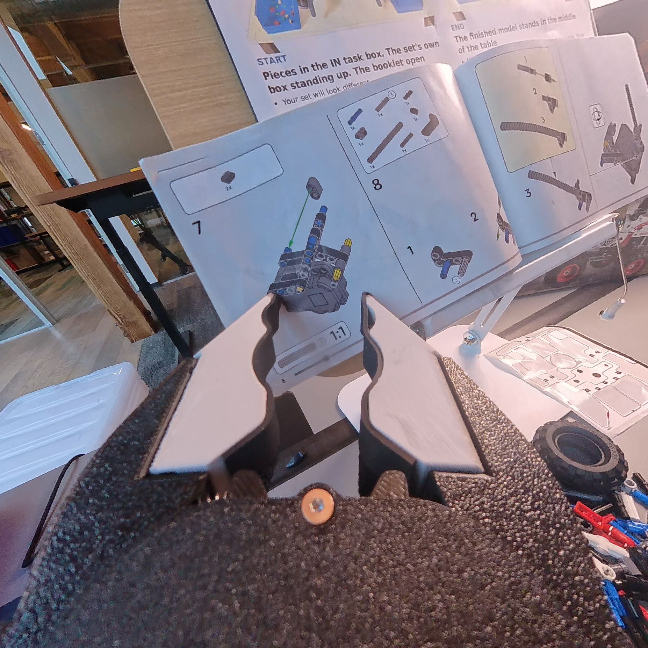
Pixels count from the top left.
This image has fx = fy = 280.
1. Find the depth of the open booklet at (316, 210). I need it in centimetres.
Maybe 14.5 cm.
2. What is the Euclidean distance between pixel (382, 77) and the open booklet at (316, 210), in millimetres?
Estimated: 81 mm.
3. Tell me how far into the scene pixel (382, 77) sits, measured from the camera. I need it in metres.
0.151 m or so.
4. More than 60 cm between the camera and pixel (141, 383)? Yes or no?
Yes.
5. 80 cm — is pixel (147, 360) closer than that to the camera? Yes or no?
No.
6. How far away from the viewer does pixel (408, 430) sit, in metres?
I'd say 0.070 m.
